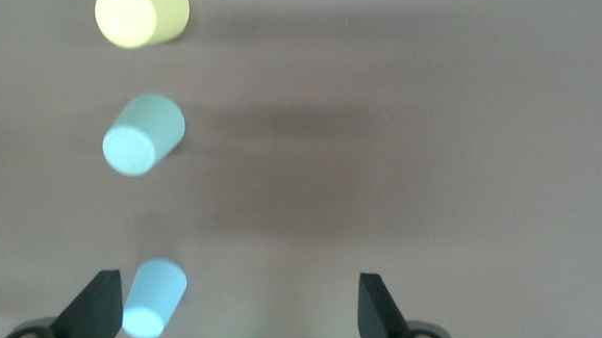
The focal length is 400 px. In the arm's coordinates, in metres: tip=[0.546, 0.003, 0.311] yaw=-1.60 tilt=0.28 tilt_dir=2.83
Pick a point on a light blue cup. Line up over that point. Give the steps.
Light blue cup: at (154, 299)
Spot straight below the gripper: (280, 84)
Offset right in the image ~ -0.161 m
Offset up in the image ~ -0.271 m
Image right, in the arm's axes = (cos(yaw), sin(yaw)) = (cos(-1.60), sin(-1.60)) = (-0.029, -1.000)
Image up, in the arm's axes = (-sin(yaw), cos(yaw)) = (1.000, -0.029)
Move = offset right * image right + offset up * image up = -0.161 * (-0.029, -1.000) + (-0.271) * (1.000, -0.029) = (-0.266, 0.169) m
Goal = tip + move = (0.546, 0.003) + (-0.266, 0.169) = (0.280, 0.172) m
Distance to move = sqrt((-0.266)**2 + 0.169**2) = 0.315 m
Already lined up (within 0.02 m)? 0.315 >= 0.02, so no
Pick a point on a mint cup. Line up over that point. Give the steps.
Mint cup: at (143, 134)
Spot straight below the gripper: (280, 84)
Offset right in the image ~ -0.136 m
Offset up in the image ~ -0.034 m
Image right, in the arm's axes = (cos(yaw), sin(yaw)) = (cos(-1.60), sin(-1.60)) = (-0.029, -1.000)
Image up, in the arm's axes = (-sin(yaw), cos(yaw)) = (1.000, -0.029)
Move = offset right * image right + offset up * image up = -0.136 * (-0.029, -1.000) + (-0.034) * (1.000, -0.029) = (-0.030, 0.137) m
Goal = tip + move = (0.546, 0.003) + (-0.030, 0.137) = (0.516, 0.140) m
Distance to move = sqrt((-0.030)**2 + 0.137**2) = 0.140 m
Already lined up (within 0.02 m)? 0.140 >= 0.02, so no
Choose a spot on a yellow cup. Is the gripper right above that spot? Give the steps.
Yellow cup: at (141, 10)
Spot straight below the gripper: (280, 84)
Offset right in the image ~ -0.120 m
Offset up in the image ~ 0.089 m
Image right, in the arm's axes = (cos(yaw), sin(yaw)) = (cos(-1.60), sin(-1.60)) = (-0.029, -1.000)
Image up, in the arm's axes = (-sin(yaw), cos(yaw)) = (1.000, -0.029)
Move = offset right * image right + offset up * image up = -0.120 * (-0.029, -1.000) + 0.089 * (1.000, -0.029) = (0.092, 0.117) m
Goal = tip + move = (0.546, 0.003) + (0.092, 0.117) = (0.638, 0.120) m
Distance to move = sqrt(0.092**2 + 0.117**2) = 0.149 m
Lined up (within 0.02 m)? 0.149 >= 0.02, so no
